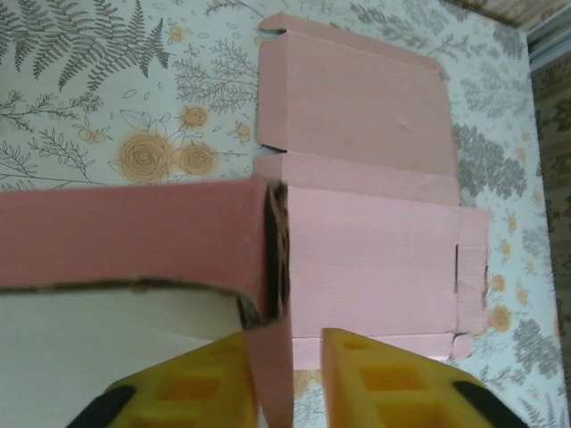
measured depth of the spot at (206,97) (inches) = 12
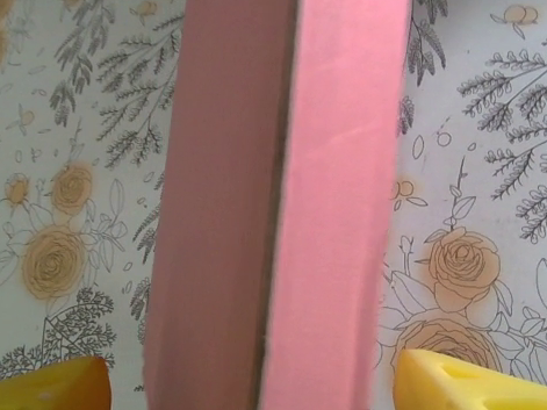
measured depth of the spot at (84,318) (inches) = 9
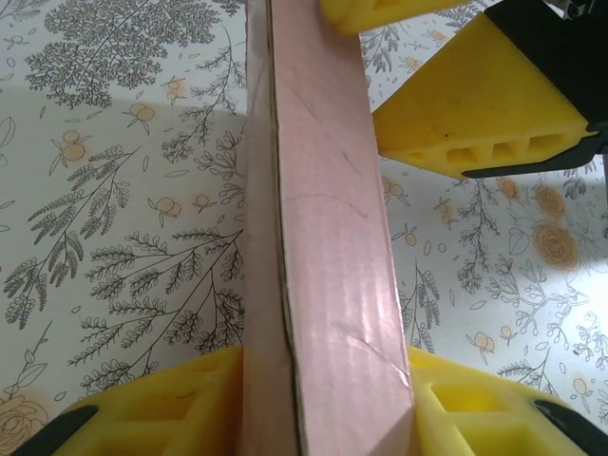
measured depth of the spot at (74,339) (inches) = 7
